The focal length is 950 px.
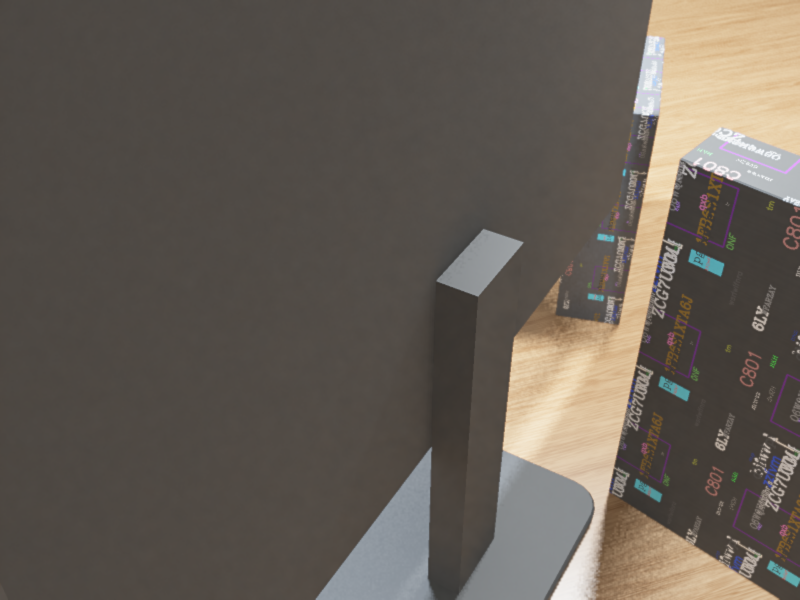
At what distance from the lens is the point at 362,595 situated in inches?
26.26

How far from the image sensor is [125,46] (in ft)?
0.848

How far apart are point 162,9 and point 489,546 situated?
1.712ft

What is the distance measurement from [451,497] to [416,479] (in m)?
0.142

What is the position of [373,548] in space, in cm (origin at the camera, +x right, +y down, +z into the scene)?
(-1.9, 18.1, 69.7)

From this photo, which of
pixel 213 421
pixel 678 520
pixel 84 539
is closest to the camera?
pixel 84 539

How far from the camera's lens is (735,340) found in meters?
0.591

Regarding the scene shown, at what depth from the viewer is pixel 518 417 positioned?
81.1 cm

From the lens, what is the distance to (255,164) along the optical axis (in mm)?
329

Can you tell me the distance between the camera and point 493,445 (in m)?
0.617

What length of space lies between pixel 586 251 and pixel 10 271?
0.666 metres

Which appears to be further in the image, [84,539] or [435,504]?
[435,504]

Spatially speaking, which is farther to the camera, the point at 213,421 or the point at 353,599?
the point at 353,599

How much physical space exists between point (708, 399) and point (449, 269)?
0.228 meters

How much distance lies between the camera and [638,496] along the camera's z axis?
726mm

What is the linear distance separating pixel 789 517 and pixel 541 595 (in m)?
0.174

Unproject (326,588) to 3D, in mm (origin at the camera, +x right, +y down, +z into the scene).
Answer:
(-52, 203, 671)

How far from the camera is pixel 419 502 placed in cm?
72.9

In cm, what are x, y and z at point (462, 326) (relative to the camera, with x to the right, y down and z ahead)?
(3.4, 1.4, 51.4)

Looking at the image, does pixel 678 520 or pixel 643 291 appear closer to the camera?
pixel 678 520

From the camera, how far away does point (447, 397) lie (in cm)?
55.4

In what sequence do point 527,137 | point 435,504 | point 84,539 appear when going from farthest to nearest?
point 435,504, point 527,137, point 84,539

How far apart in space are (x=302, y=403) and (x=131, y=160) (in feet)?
0.565
